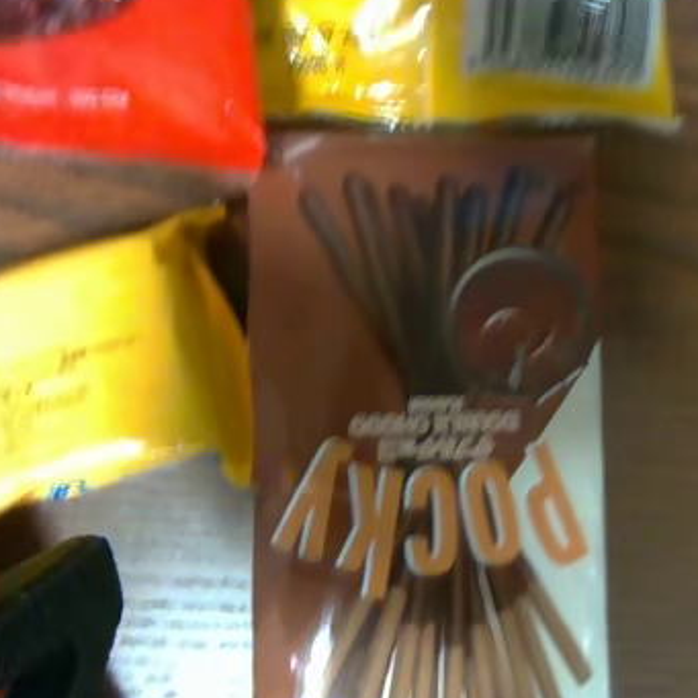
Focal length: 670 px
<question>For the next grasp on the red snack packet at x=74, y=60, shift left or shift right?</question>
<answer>left</answer>
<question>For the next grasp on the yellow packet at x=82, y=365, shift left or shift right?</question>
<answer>left</answer>
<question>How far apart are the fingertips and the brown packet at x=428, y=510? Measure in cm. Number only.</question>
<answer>4.0</answer>
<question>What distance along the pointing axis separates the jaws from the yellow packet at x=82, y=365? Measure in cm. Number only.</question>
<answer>4.8</answer>
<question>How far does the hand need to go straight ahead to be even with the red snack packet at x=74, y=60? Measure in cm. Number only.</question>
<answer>6.8</answer>
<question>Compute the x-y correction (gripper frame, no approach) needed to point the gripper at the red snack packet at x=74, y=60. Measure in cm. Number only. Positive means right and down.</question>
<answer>[-6.6, -6.4]</answer>
